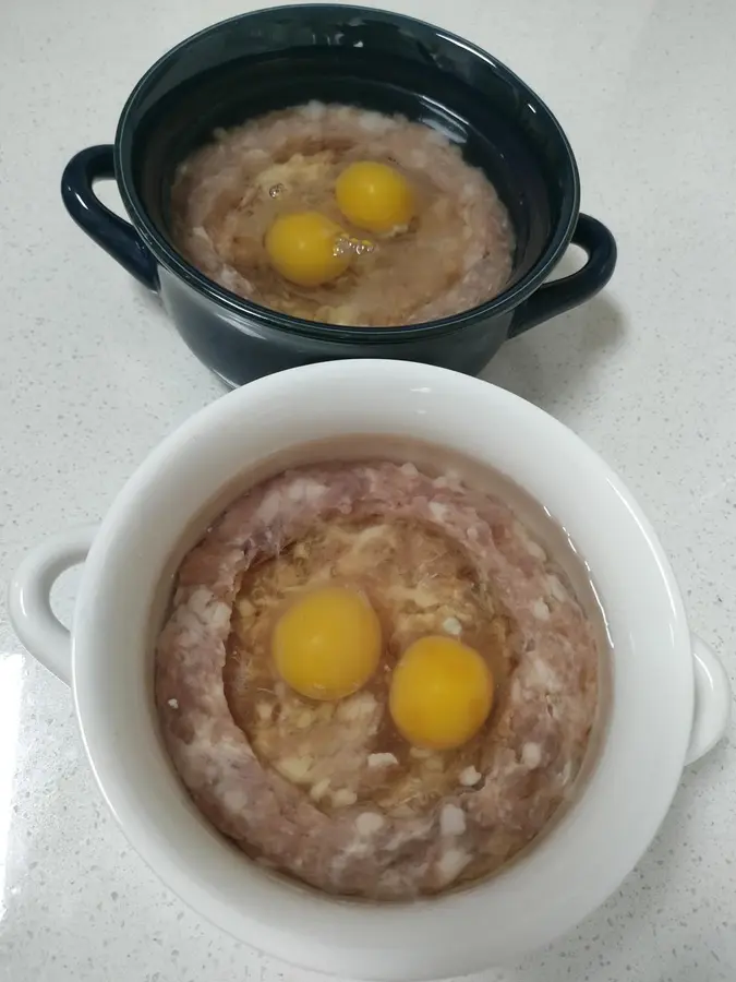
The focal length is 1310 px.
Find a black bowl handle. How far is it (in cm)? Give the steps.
Pixel: (104, 216)
Edges: (72, 157), (149, 289)
Apparent span = sqrt((149 - 72)**2 + (289 - 157)**2) = 153 px
Real span ~ 5.2 cm
Distance from the camera = focal length * real span / apparent span = 1310 * 5.2 / 153 = 44.5 cm
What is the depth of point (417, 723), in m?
0.407
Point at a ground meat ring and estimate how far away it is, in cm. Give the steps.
Pixel: (519, 727)
Edges: (176, 596), (568, 782)
Apparent span = sqrt((568 - 176)**2 + (782 - 596)**2) = 434 px
Real span ~ 13.1 cm
Distance from the camera = focal length * real span / apparent span = 1310 * 13.1 / 434 = 39.5 cm
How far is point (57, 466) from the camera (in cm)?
47.8
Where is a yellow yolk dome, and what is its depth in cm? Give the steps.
Pixel: (327, 643)
Edges: (297, 691), (359, 593)
Apparent span = sqrt((359 - 297)**2 + (691 - 593)**2) = 116 px
Real span ~ 3.6 cm
Distance from the camera = focal length * real span / apparent span = 1310 * 3.6 / 116 = 40.7 cm
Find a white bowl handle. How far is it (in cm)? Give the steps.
Pixel: (39, 598)
Edges: (40, 662), (56, 535)
Apparent span = sqrt((56 - 40)**2 + (662 - 535)**2) = 128 px
Real span ~ 3.6 cm
Distance from the camera = focal length * real span / apparent span = 1310 * 3.6 / 128 = 36.8 cm
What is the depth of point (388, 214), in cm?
49.0
